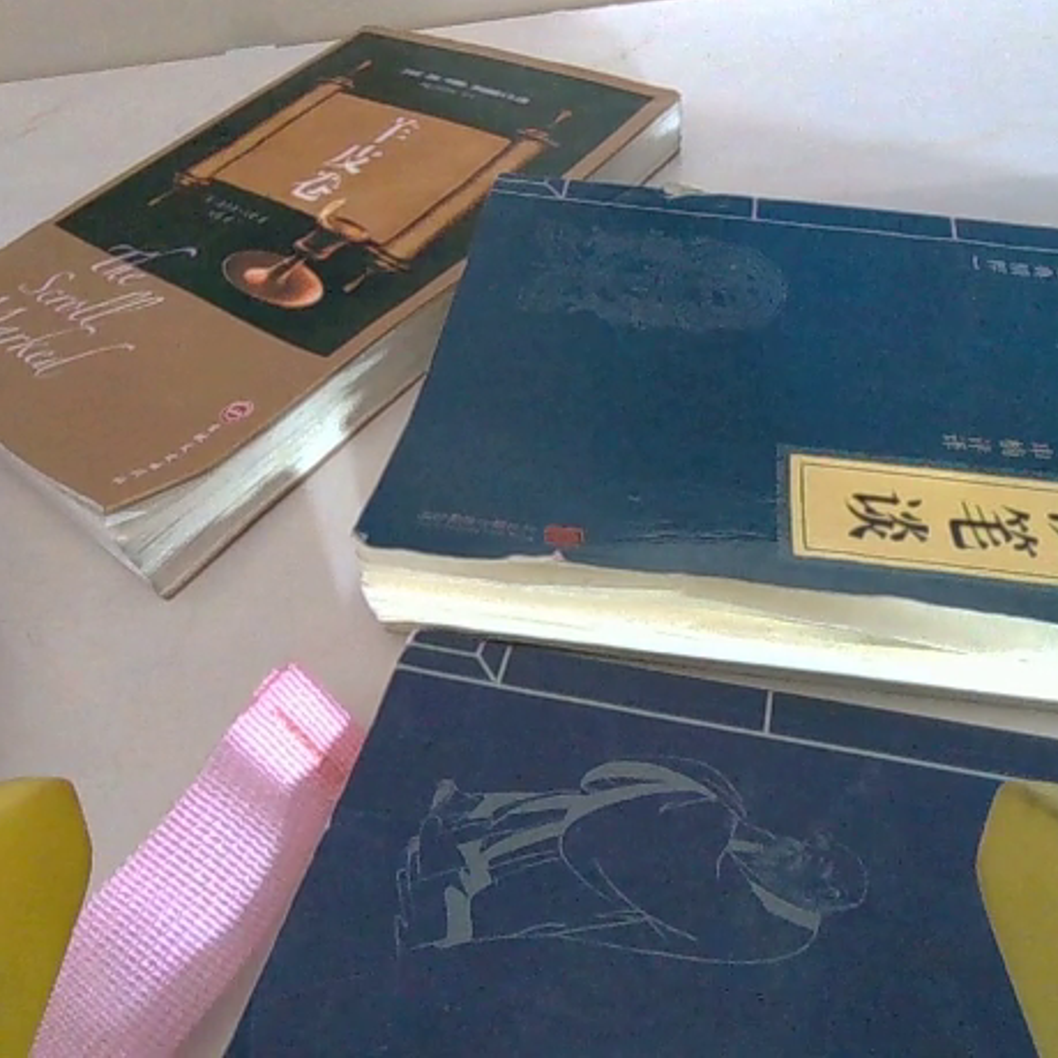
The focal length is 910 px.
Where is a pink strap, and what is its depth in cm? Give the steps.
Location: (180, 918)
Edge pixels: (143, 844), (258, 937)
Size in the image = sqrt((258 - 143)^2 + (937 - 844)^2) = 148 px
True size ≈ 2.5 cm
Depth = focal length * true size / size in the image = 910 * 2.5 / 148 = 15.4 cm
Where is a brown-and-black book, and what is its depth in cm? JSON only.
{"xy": [169, 349], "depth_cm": 23.1}
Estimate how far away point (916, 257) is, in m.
0.215
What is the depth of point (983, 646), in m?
0.156
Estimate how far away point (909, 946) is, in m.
0.131
